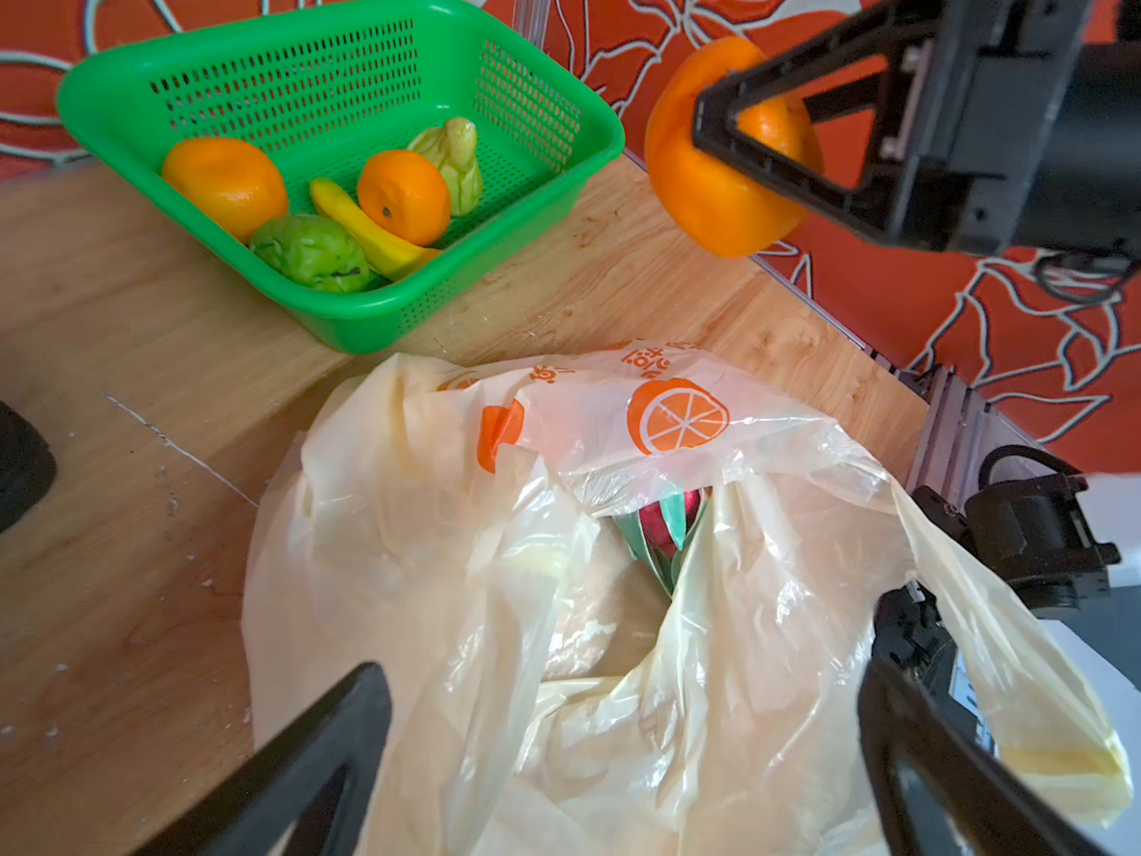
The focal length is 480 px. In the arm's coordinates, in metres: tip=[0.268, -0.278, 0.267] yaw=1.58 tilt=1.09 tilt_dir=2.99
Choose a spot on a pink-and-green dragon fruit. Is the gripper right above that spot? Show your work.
Pink-and-green dragon fruit: at (665, 519)
Spot straight below the gripper: (496, 740)
Gap right in the image ≈ 0.092 m
Gap up in the image ≈ 0.118 m
Image right, in the arm's axes = (cos(yaw), sin(yaw)) = (cos(1.58), sin(1.58)) = (-0.009, 1.000)
Image up, in the arm's axes = (-sin(yaw), cos(yaw)) = (-1.000, -0.009)
Move = gap right × image right + gap up × image up = 0.092 × (-0.009, 1.000) + 0.118 × (-1.000, -0.009) = (-0.119, 0.091) m
Target = tip + move = (0.268, -0.278) + (-0.119, 0.091) = (0.149, -0.187) m
Length of the move = √((-0.119)² + 0.091²) = 0.150 m
Lined up (within 0.02 m)? 0.150 ≥ 0.02, so no
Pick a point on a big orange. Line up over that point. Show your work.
Big orange: at (710, 193)
Spot straight below the gripper: (496, 740)
Gap right in the image ≈ 0.035 m
Gap up in the image ≈ 0.157 m
Image right, in the arm's axes = (cos(yaw), sin(yaw)) = (cos(1.58), sin(1.58)) = (-0.009, 1.000)
Image up, in the arm's axes = (-sin(yaw), cos(yaw)) = (-1.000, -0.009)
Move = gap right × image right + gap up × image up = 0.035 × (-0.009, 1.000) + 0.157 × (-1.000, -0.009) = (-0.157, 0.034) m
Target = tip + move = (0.268, -0.278) + (-0.157, 0.034) = (0.111, -0.244) m
Length of the move = √((-0.157)² + 0.034²) = 0.161 m
Lined up to begin with (within 0.02 m)? 0.161 ≥ 0.02, so no
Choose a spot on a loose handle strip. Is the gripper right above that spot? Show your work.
Loose handle strip: at (999, 651)
Spot straight below the gripper: (496, 740)
Gap right in the image ≈ 0.187 m
Gap up in the image ≈ 0.023 m
Image right, in the arm's axes = (cos(yaw), sin(yaw)) = (cos(1.58), sin(1.58)) = (-0.009, 1.000)
Image up, in the arm's axes = (-sin(yaw), cos(yaw)) = (-1.000, -0.009)
Move = gap right × image right + gap up × image up = 0.187 × (-0.009, 1.000) + 0.023 × (-1.000, -0.009) = (-0.025, 0.187) m
Target = tip + move = (0.268, -0.278) + (-0.025, 0.187) = (0.243, -0.091) m
Length of the move = √((-0.025)² + 0.187²) = 0.189 m
Lined up (within 0.02 m)? 0.189 ≥ 0.02, so no
